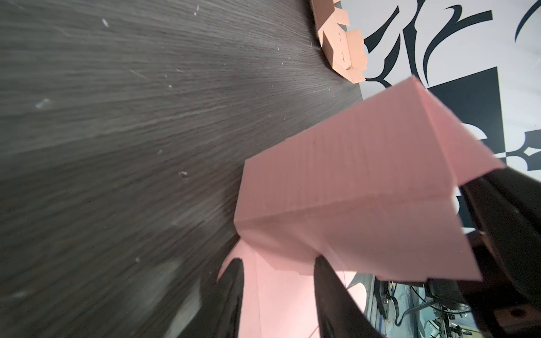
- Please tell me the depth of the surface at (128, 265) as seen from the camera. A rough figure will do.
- Approx. 8 centimetres.
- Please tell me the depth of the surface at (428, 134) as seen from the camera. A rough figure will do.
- Approx. 6 centimetres.
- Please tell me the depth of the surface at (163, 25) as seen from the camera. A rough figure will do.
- Approx. 10 centimetres.
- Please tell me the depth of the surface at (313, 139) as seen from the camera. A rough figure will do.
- Approx. 10 centimetres.
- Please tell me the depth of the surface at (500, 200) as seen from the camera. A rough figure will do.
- Approx. 10 centimetres.
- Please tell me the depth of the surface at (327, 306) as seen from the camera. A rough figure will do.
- Approx. 7 centimetres.
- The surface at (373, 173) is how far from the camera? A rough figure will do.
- Approx. 7 centimetres.
